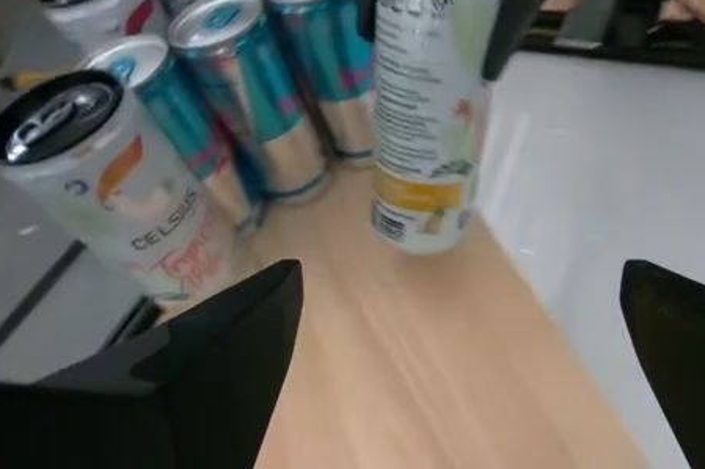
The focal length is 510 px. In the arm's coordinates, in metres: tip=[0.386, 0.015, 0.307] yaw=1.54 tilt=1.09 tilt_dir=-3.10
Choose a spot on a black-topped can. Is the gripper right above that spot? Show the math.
Black-topped can: at (77, 145)
Going straight down, the gripper lands: below the image
Offset right in the image ≈ -0.137 m
Offset up in the image ≈ 0.079 m
Image right, in the arm's axes = (cos(yaw), sin(yaw)) = (cos(1.54), sin(1.54)) = (0.031, 1.000)
Image up, in the arm's axes = (-sin(yaw), cos(yaw)) = (-1.000, 0.031)
Move = offset right × image right + offset up × image up = -0.137 × (0.031, 1.000) + 0.079 × (-1.000, 0.031) = (-0.083, -0.135) m
Target = tip + move = (0.386, 0.015) + (-0.083, -0.135) = (0.303, -0.120) m
Length of the move = √((-0.083)² + (-0.135)²) = 0.158 m
Lined up (within 0.02 m)? 0.158 ≥ 0.02, so no
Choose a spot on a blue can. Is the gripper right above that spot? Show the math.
Blue can: at (132, 58)
Going straight down, the gripper lands: below the image
Offset right in the image ≈ -0.159 m
Offset up in the image ≈ 0.165 m
Image right, in the arm's axes = (cos(yaw), sin(yaw)) = (cos(1.54), sin(1.54)) = (0.031, 1.000)
Image up, in the arm's axes = (-sin(yaw), cos(yaw)) = (-1.000, 0.031)
Move = offset right × image right + offset up × image up = -0.159 × (0.031, 1.000) + 0.165 × (-1.000, 0.031) = (-0.170, -0.154) m
Target = tip + move = (0.386, 0.015) + (-0.170, -0.154) = (0.216, -0.139) m
Length of the move = √((-0.170)² + (-0.154)²) = 0.229 m
Lined up (within 0.02 m)? 0.229 ≥ 0.02, so no
